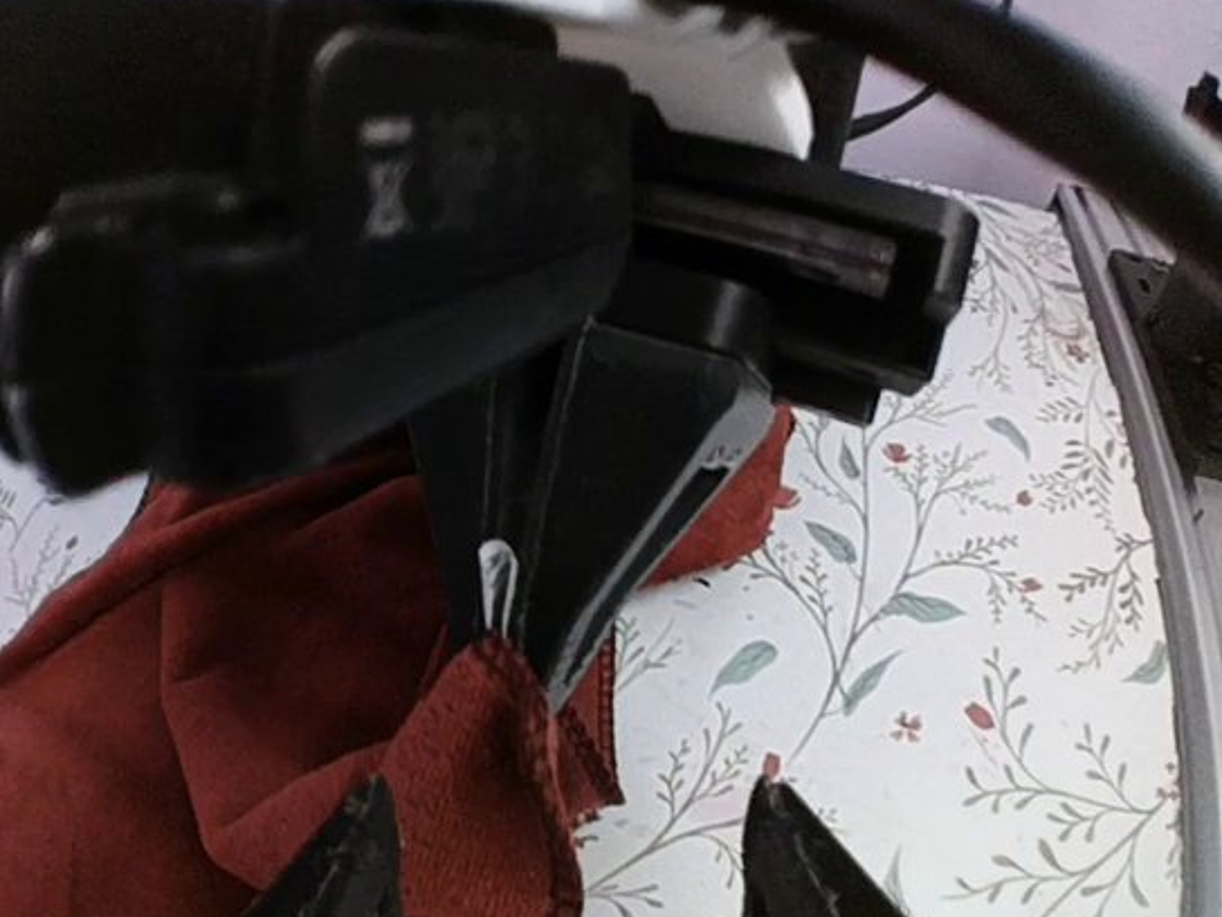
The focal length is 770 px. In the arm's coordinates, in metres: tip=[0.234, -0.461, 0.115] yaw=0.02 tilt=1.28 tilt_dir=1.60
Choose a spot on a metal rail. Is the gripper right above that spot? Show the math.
Metal rail: at (1205, 578)
Going straight down, the gripper lands at: (573, 837)
Error right in the picture: about 0.247 m
Error up in the picture: about 0.093 m
Picture right, in the arm's axes = (cos(yaw), sin(yaw)) = (cos(0.02), sin(0.02)) = (1.000, 0.020)
Picture up, in the arm's axes = (-sin(yaw), cos(yaw)) = (-0.020, 1.000)
Move = error right * picture right + error up * picture up = 0.247 * (1.000, 0.020) + 0.093 * (-0.020, 1.000) = (0.245, 0.098) m
Goal = tip + move = (0.234, -0.461) + (0.245, 0.098) = (0.479, -0.363) m
Length of the move = sqrt(0.245^2 + 0.098^2) = 0.264 m
Lined up (within 0.02 m)? 0.264 >= 0.02, so no
